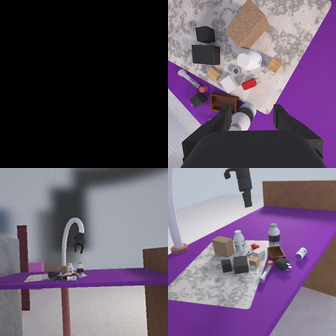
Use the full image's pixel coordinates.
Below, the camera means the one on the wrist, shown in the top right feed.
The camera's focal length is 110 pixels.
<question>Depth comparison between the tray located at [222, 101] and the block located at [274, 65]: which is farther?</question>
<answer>The tray.</answer>
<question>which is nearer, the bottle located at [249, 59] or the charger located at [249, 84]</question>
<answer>The bottle.</answer>
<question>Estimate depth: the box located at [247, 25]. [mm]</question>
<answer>243 millimetres.</answer>
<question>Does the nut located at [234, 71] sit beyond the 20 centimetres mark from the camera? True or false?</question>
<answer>True.</answer>
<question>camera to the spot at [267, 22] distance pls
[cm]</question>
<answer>27.2 centimetres.</answer>
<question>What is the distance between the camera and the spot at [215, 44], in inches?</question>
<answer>14.2 inches.</answer>
